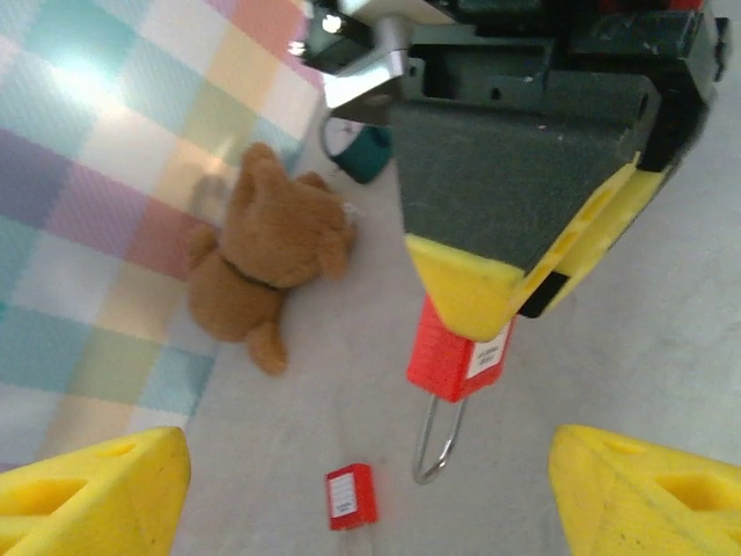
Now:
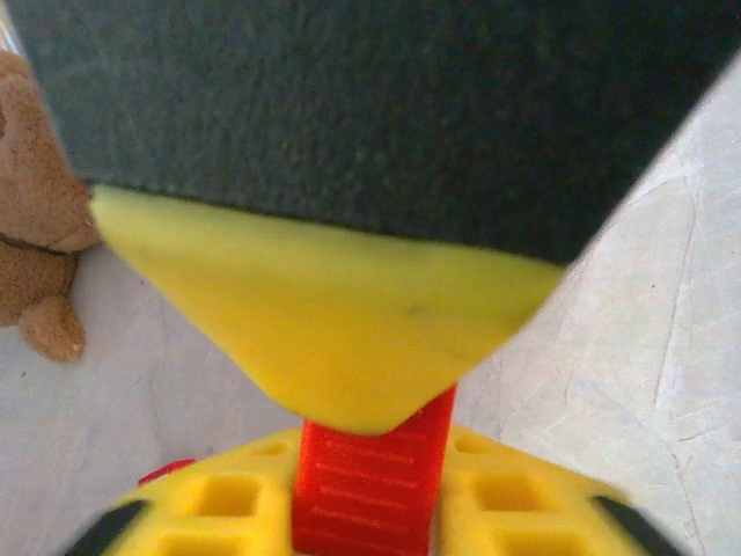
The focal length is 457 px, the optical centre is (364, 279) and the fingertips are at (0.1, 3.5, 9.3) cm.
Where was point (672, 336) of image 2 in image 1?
out of view
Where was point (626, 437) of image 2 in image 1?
out of view
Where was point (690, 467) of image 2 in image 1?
out of view
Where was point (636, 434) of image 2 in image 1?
out of view
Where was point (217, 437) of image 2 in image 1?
[388, 449]
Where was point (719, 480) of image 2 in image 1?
out of view
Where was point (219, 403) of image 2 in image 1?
[391, 420]
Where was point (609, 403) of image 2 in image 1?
out of view
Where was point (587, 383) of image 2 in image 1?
out of view
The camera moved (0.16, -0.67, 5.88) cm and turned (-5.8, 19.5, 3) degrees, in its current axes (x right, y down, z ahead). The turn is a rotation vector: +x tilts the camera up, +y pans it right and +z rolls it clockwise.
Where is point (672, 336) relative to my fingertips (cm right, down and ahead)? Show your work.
In image 1: out of view, so can't triangulate
Estimated depth ≈ 21.5 cm
Right of the camera ≈ 14.7 cm
Down from the camera ≈ 2.7 cm
From the fingertips = (right, down, depth) - fingertips = (14.7, 2.7, 21.5) - (0.1, 3.5, 9.3) = (14.6, -0.8, 12.2) cm
Between the fingers? no
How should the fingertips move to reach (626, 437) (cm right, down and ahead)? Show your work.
In image 1: out of view, so can't triangulate
Estimated depth ≈ 21.4 cm
Right of the camera ≈ 12.5 cm
Down from the camera ≈ 7.5 cm
From the fingertips = (right, down, depth) - fingertips = (12.5, 7.5, 21.4) - (0.1, 3.5, 9.3) = (12.4, 4.0, 12.1) cm
Between the fingers? no
